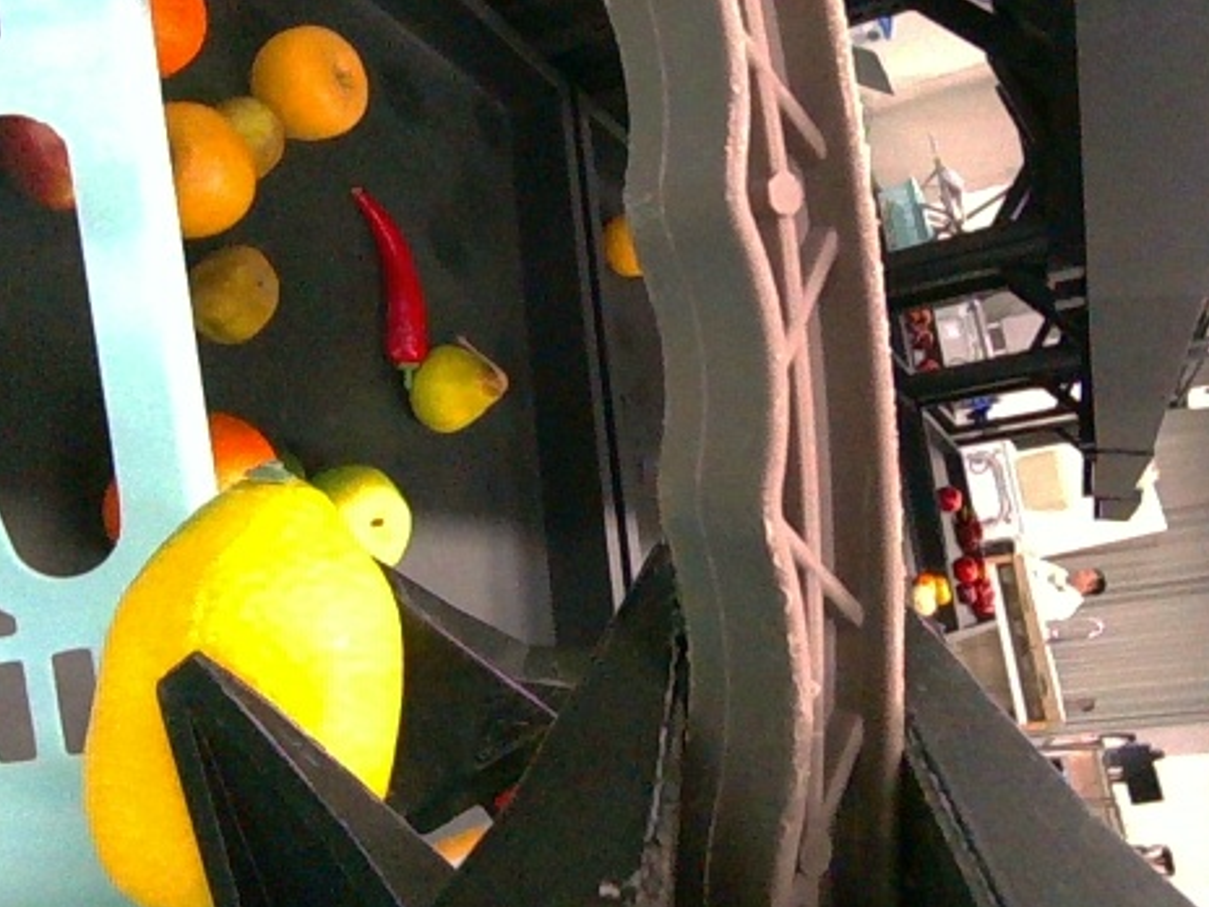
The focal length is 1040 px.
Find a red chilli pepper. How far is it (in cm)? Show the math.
Location: (389, 277)
Edges: (379, 202), (413, 365)
Size in the image = sqrt((413 - 379)^2 + (365 - 202)^2) = 167 px
Physical size ≈ 13.8 cm
Distance from the camera = focal length * physical size / size in the image = 1040 * 13.8 / 167 = 85.9 cm
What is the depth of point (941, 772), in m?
0.066
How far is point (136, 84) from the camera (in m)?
0.243
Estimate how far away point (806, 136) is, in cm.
7.3
